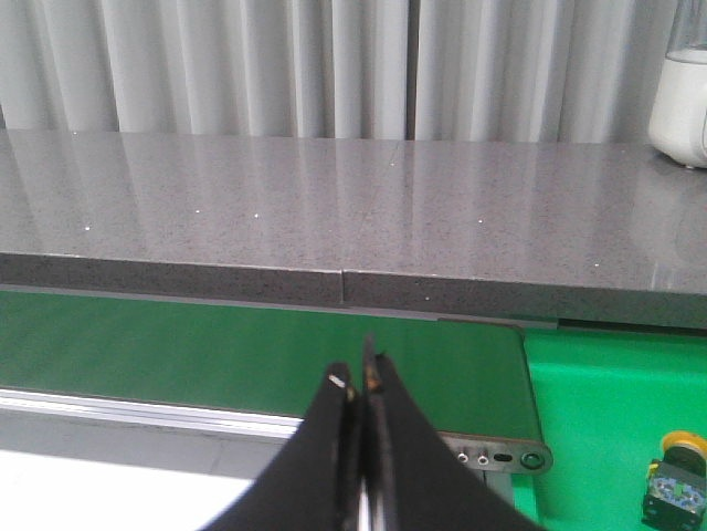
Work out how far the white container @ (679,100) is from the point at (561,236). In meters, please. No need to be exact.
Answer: 0.42 meters.
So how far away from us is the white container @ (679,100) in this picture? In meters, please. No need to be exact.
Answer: 0.88 meters.
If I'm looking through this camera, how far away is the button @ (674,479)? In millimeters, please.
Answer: 398 millimeters.
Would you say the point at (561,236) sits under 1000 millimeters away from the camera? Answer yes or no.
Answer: Yes.
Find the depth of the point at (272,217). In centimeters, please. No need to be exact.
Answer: 73 centimeters.
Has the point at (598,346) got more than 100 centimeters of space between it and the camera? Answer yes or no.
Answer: No.
